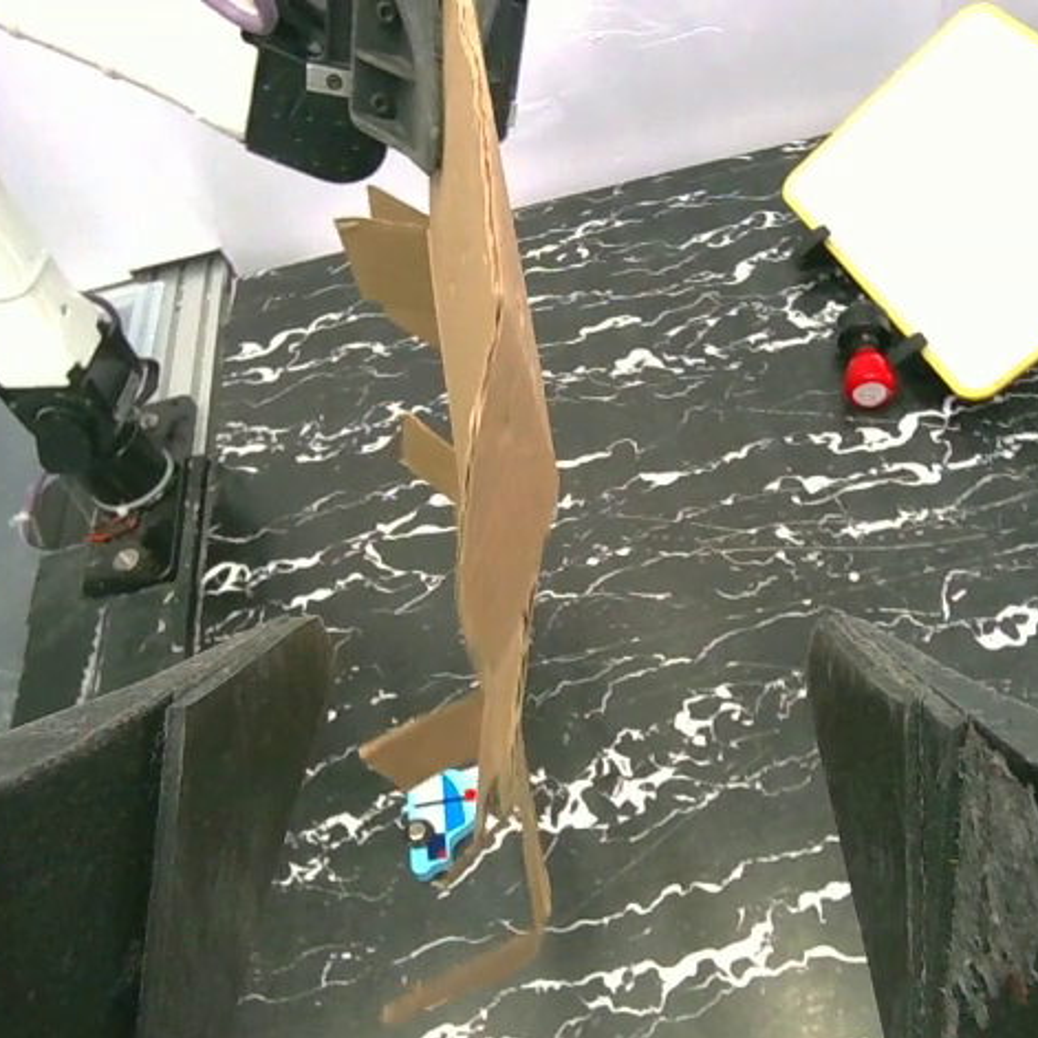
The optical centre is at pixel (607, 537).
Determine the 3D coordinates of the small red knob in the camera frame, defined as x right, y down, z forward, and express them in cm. 19.1, -11.0, 62.2
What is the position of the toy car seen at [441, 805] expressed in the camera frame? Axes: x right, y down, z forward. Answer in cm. -9.4, 15.2, 48.9
